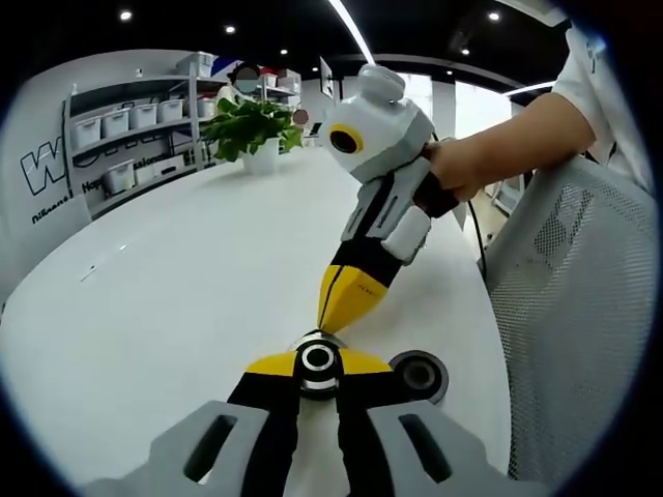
Give me the depth of the spot at (x=189, y=347).
A: 3.3 centimeters B: 14.0 centimeters C: 6.7 centimeters D: 1.6 centimeters
B
Give me the depth of the spot at (x=286, y=173).
A: 68.8 centimeters B: 42.7 centimeters C: 26.5 centimeters
A
Give me the depth of the spot at (x=394, y=431).
A: 9.8 centimeters B: 0.9 centimeters C: 4.4 centimeters D: 2.0 centimeters
C
Give me the depth of the spot at (x=337, y=72).
A: 980.9 centimeters B: 1493.6 centimeters C: 423.0 centimeters D: 644.1 centimeters
C
Give me the depth of the spot at (x=462, y=384).
A: 10.9 centimeters B: 6.0 centimeters
A
Give me the depth of the spot at (x=304, y=216).
A: 172.2 centimeters B: 35.5 centimeters C: 60.1 centimeters D: 101.7 centimeters
B
